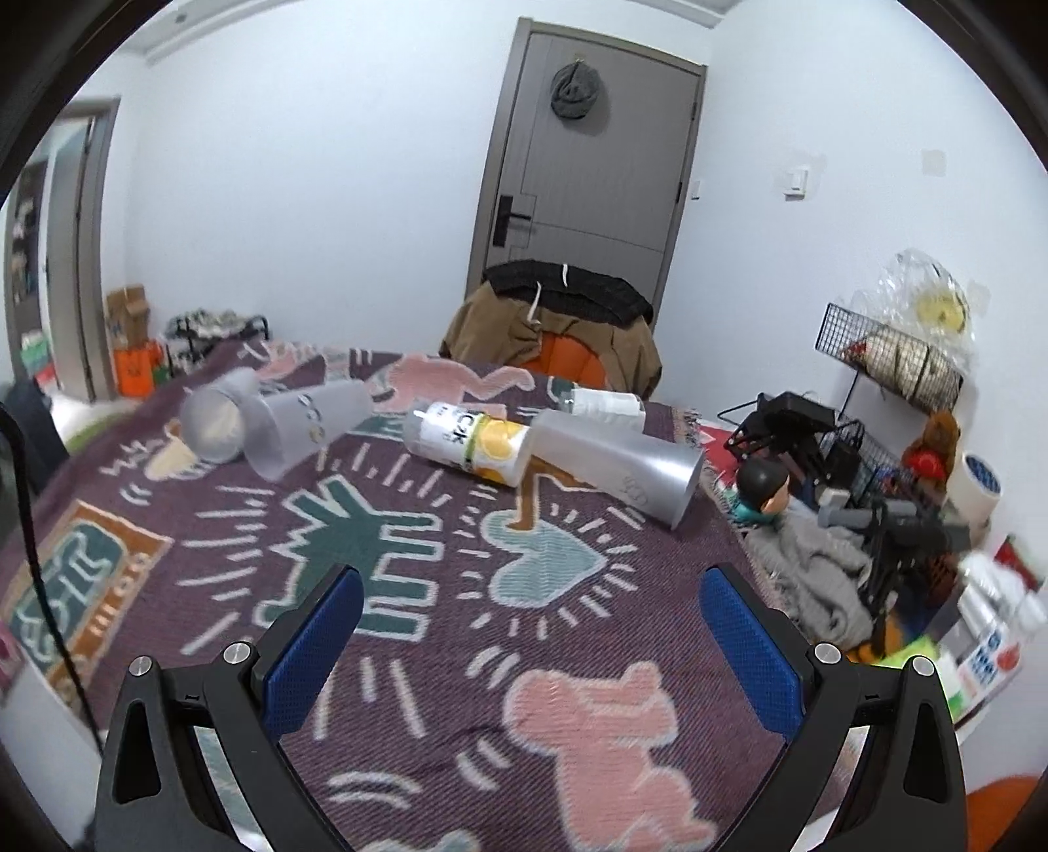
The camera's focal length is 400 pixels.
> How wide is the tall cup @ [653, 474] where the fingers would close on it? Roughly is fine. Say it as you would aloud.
Three inches.
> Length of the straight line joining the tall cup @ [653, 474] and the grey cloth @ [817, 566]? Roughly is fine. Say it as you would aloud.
Eight inches.
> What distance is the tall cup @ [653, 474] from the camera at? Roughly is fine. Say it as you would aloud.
Fifteen inches.
